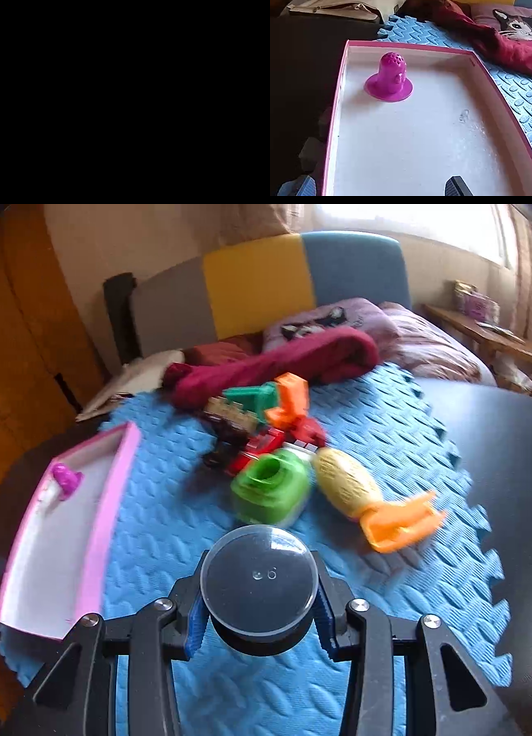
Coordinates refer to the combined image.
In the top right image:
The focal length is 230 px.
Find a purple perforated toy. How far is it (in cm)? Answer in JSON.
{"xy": [390, 77], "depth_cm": 25.2}
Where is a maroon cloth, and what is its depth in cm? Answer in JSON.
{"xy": [523, 50], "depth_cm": 35.7}
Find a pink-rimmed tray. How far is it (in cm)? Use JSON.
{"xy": [490, 113], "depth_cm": 26.0}
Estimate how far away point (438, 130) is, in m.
0.234
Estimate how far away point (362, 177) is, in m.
0.189
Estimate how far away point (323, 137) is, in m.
0.230
